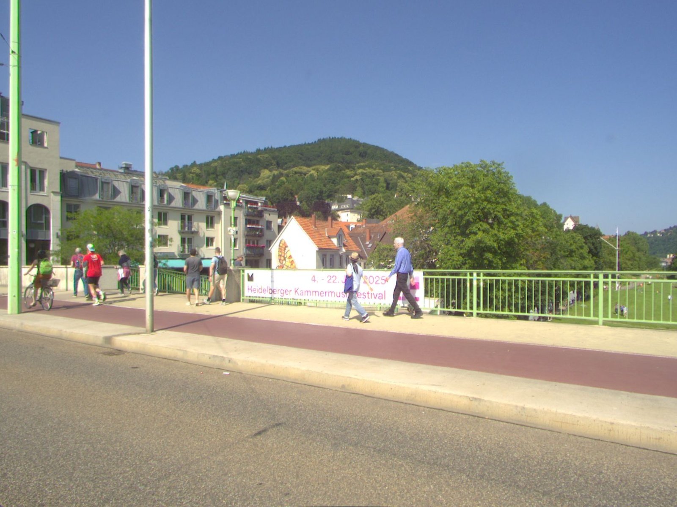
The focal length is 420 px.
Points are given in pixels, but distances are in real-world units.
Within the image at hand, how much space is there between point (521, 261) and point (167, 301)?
28.5 m

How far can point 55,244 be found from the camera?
135 feet

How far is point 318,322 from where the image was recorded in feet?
29.8

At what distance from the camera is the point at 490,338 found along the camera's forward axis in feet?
23.2

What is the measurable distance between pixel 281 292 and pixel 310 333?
4809 mm

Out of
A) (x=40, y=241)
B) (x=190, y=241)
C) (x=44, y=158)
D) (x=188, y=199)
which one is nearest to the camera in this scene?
(x=44, y=158)

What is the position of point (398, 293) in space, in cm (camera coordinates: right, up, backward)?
(141, -88, -961)

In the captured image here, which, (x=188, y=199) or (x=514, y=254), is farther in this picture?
(x=188, y=199)

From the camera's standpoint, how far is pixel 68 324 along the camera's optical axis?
9.24m

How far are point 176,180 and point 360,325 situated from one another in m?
67.8

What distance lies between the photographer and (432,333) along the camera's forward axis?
7574 mm

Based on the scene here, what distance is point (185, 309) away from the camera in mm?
11573

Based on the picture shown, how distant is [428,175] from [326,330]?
2905cm

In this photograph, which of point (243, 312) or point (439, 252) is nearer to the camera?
point (243, 312)

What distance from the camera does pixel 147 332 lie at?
8060 millimetres

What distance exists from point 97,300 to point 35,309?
156 centimetres

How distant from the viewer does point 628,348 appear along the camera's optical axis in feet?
20.1

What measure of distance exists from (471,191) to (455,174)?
9.28 m

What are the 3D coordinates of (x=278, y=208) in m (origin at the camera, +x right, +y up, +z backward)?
(-9.26, 6.59, -64.30)

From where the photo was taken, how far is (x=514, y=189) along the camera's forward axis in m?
28.5

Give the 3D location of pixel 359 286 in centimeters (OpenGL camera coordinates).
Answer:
(46, -69, -902)

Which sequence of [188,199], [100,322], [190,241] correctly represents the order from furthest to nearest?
1. [188,199]
2. [190,241]
3. [100,322]

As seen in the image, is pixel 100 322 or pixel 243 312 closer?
pixel 100 322
